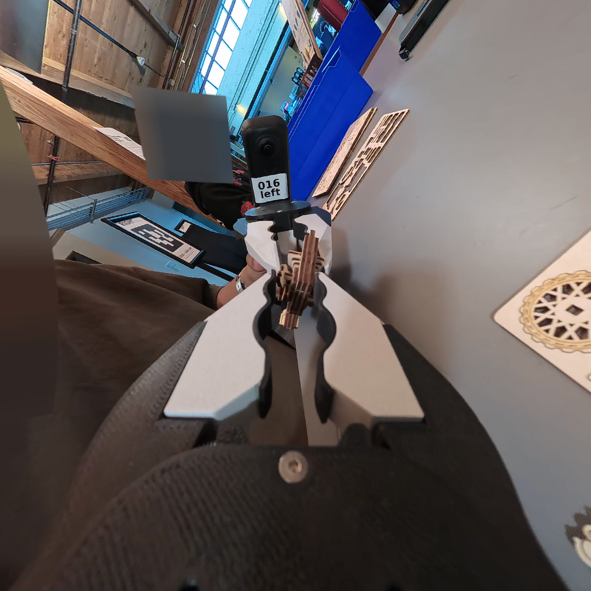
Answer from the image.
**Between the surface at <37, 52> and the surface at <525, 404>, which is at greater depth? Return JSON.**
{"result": "surface at <37, 52>"}

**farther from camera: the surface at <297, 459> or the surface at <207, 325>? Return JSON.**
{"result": "surface at <207, 325>"}

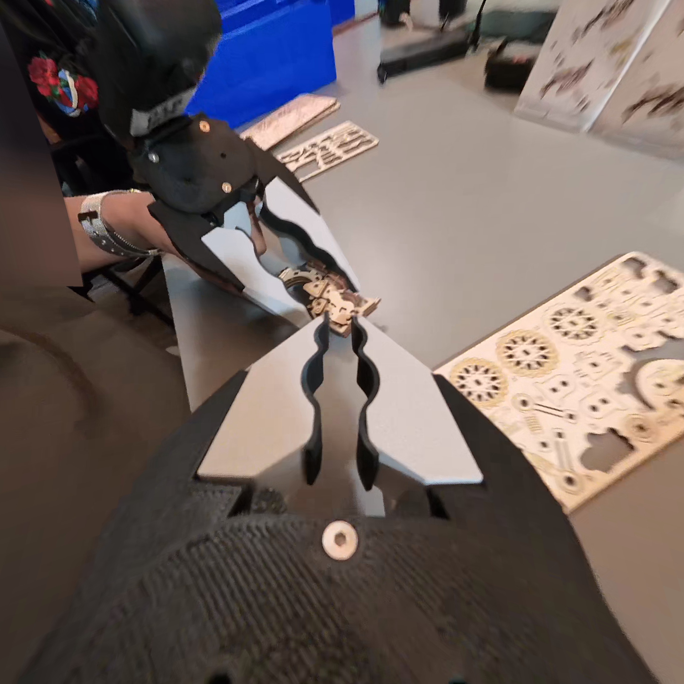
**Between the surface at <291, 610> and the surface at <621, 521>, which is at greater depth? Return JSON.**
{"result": "surface at <621, 521>"}

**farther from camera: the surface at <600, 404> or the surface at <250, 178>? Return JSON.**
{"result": "surface at <250, 178>"}

